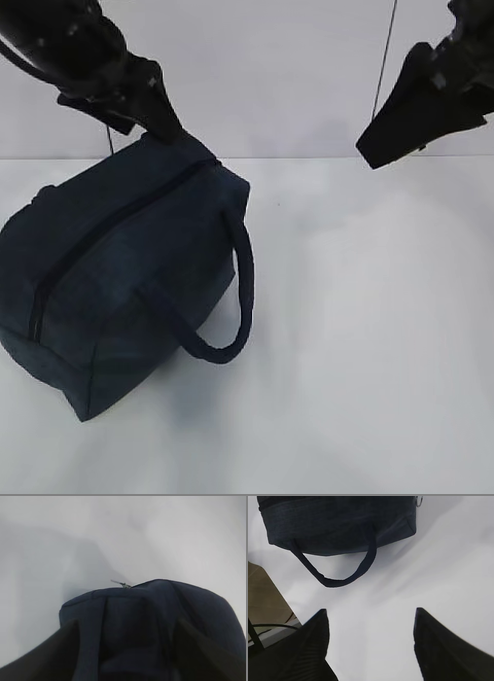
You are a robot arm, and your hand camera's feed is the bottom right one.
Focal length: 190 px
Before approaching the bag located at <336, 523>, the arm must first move 42 mm to the left and 39 mm up.
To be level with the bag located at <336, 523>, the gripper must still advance 170 mm.
